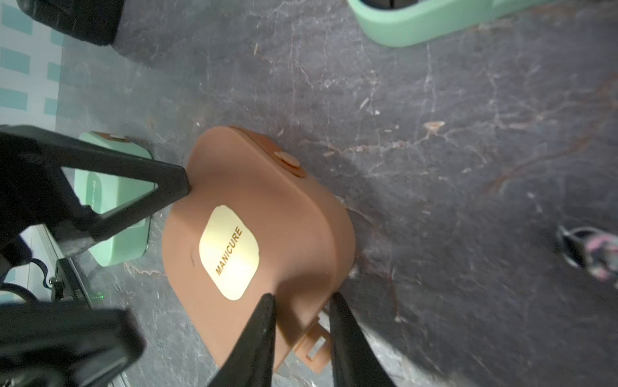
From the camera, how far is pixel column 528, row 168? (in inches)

3.1 inches

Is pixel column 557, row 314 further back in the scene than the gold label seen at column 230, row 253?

no

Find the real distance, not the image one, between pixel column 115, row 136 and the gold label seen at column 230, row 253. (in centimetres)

21.3 centimetres

